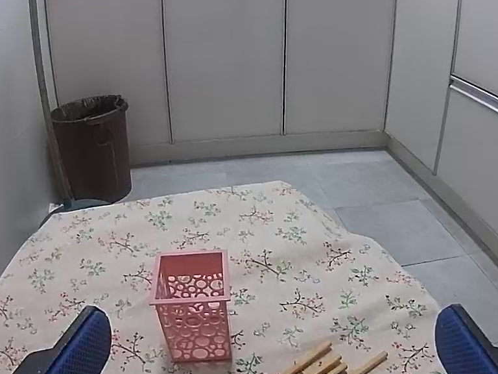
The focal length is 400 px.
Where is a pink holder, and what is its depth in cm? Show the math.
Location: (193, 314)
Opposite edges: (154, 309), (228, 306)
Apparent size = sqrt((228 - 154)**2 + (309 - 306)**2) = 74 px
Real size ~ 7.1 cm
Distance from the camera = focal length * real size / apparent size = 400 * 7.1 / 74 = 38.4 cm
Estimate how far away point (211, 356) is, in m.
0.408
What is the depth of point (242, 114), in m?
1.391
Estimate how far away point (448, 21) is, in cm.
99.5
